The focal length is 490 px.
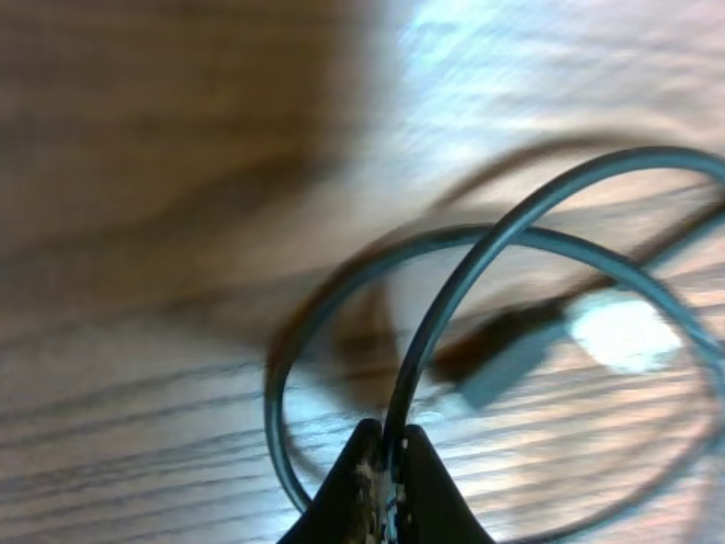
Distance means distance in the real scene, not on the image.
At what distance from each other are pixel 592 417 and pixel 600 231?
1.90 inches

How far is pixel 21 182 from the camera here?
73 mm

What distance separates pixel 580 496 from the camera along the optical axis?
123 mm

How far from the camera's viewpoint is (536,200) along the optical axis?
8.1 centimetres

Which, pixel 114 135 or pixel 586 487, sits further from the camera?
pixel 586 487

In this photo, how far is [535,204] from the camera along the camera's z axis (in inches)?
3.20

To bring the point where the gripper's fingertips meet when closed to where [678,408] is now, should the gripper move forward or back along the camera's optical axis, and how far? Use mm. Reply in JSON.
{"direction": "forward", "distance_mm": 18}

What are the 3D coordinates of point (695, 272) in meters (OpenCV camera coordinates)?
(0.068, 0.000, 0.095)

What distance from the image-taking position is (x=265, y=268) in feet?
0.275

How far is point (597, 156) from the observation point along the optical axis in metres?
0.081

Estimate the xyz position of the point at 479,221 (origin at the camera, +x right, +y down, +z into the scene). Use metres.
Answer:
(0.020, -0.009, 0.084)

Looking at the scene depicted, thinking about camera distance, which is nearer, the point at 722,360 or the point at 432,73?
the point at 432,73

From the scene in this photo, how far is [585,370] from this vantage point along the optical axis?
0.338ft

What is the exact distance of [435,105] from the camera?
75 mm

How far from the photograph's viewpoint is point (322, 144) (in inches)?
2.97

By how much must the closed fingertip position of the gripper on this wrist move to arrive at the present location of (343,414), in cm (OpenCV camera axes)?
(-0.9, -0.5, 0.5)

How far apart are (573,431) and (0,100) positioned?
0.122m

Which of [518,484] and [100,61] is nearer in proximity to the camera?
[100,61]

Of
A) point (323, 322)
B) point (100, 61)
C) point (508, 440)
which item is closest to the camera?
point (100, 61)

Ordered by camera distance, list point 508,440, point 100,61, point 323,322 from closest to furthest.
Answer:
1. point 100,61
2. point 323,322
3. point 508,440

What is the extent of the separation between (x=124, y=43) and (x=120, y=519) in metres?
0.094

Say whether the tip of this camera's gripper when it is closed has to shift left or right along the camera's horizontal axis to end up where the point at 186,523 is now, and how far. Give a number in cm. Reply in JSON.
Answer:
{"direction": "left", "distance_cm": 4.4}

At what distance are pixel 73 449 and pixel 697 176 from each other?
127 millimetres

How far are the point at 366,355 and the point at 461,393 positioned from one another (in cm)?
2.2

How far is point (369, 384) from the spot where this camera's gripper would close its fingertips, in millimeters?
13

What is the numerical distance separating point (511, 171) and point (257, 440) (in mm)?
72

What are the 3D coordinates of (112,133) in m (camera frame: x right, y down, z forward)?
(-0.035, -0.020, 0.072)
